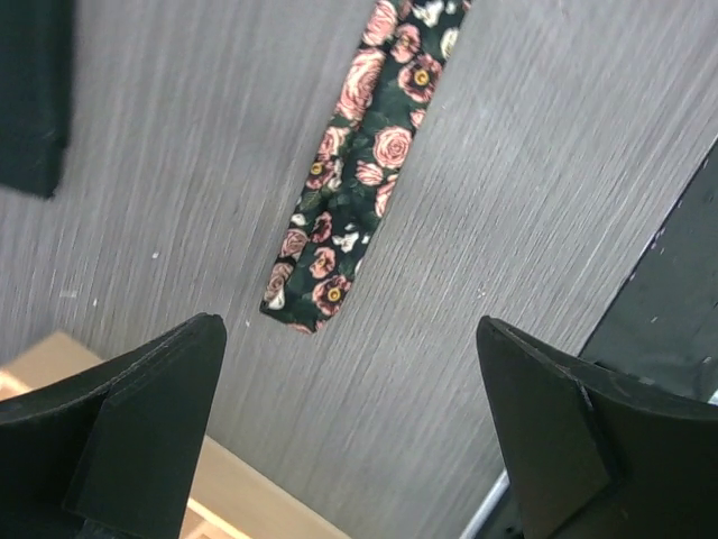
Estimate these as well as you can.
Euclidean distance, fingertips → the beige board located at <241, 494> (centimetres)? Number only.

22.4

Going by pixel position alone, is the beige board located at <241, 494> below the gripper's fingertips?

yes

